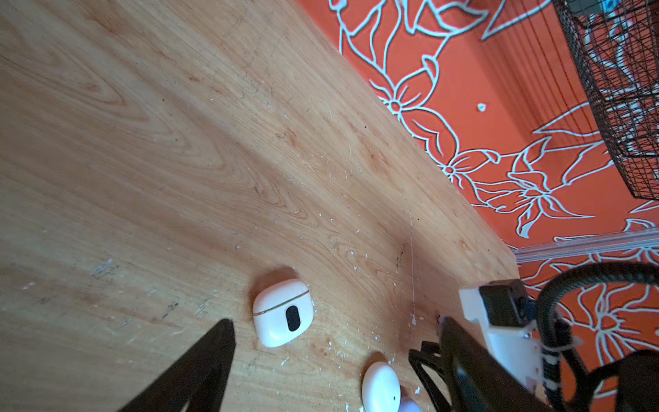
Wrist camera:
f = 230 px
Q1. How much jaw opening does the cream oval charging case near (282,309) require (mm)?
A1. 52 mm

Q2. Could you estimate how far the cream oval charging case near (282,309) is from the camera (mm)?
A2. 197 mm

